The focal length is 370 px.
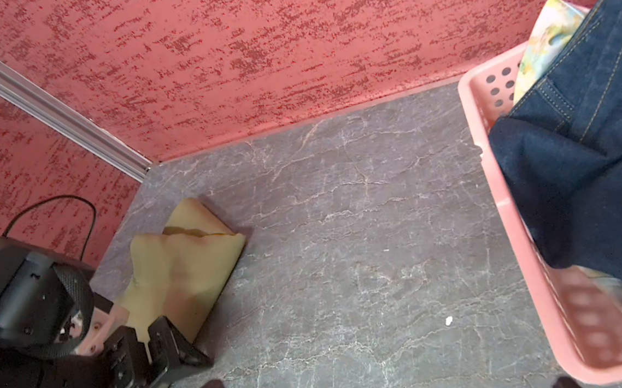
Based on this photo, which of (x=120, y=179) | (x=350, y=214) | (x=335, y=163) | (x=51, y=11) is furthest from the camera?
(x=120, y=179)

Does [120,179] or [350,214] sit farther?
[120,179]

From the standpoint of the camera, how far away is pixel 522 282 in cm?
28.1

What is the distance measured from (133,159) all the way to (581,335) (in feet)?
2.81

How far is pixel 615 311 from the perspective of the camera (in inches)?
8.99

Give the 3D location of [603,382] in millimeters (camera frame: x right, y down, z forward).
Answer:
(148, 90, 161)

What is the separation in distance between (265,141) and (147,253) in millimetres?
234

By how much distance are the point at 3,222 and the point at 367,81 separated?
0.64m

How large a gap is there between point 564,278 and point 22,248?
0.41m

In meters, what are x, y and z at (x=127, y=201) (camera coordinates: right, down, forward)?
(-0.376, 0.016, 0.875)

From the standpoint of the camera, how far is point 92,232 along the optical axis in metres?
0.81

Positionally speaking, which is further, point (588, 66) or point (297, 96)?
point (297, 96)

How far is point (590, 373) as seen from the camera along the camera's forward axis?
165mm

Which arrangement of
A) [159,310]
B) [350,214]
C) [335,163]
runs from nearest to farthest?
[350,214] < [335,163] < [159,310]

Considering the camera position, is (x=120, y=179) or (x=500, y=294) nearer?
(x=500, y=294)

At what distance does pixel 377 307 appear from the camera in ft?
1.17

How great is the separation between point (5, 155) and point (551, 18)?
83.6cm

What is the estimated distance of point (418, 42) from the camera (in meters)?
0.45

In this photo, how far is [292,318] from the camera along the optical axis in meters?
0.41

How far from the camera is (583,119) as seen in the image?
0.858 feet

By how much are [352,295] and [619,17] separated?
317mm

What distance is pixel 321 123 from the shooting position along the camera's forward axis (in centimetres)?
56.8

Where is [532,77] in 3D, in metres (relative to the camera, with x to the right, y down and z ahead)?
(0.194, -0.096, 0.292)
